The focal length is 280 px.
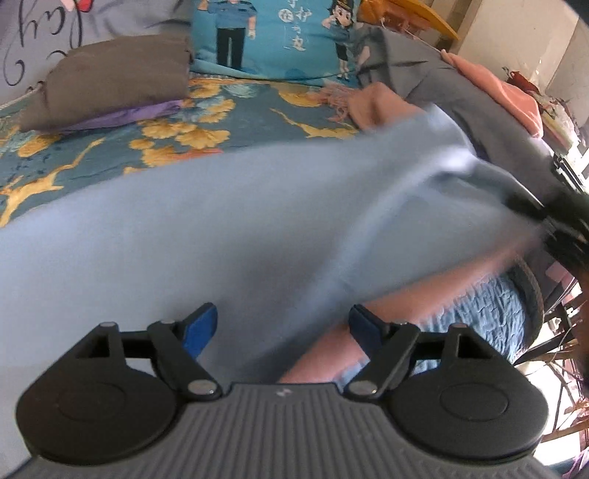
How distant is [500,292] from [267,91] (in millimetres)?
495

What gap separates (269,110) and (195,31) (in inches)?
10.33

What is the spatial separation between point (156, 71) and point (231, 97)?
158 mm

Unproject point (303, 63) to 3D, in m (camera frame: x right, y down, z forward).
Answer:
(0.046, -0.361, 0.478)

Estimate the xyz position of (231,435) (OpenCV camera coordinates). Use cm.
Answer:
(-1.0, 3.9, 4.4)

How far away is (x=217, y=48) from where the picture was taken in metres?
0.419

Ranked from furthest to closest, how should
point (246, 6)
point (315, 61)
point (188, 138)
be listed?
point (315, 61) → point (246, 6) → point (188, 138)

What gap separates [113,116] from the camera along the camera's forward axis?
26.8cm

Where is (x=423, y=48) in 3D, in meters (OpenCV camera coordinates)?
(0.323, -0.434, 0.449)

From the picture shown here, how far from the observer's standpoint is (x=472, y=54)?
56.8cm

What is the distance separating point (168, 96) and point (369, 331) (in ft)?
1.081

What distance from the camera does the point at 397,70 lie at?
47.5cm

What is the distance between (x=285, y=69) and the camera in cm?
47.2

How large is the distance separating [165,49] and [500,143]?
55.9cm

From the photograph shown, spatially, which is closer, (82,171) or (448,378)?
(448,378)

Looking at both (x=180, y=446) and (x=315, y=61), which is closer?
(x=180, y=446)

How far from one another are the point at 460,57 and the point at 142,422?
0.712 meters

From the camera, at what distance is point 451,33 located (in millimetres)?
530

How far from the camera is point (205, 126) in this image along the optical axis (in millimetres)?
330

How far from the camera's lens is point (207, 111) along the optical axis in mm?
356

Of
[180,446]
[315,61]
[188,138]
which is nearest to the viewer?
[180,446]

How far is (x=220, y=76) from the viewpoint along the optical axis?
1.445ft

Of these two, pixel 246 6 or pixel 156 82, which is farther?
pixel 246 6
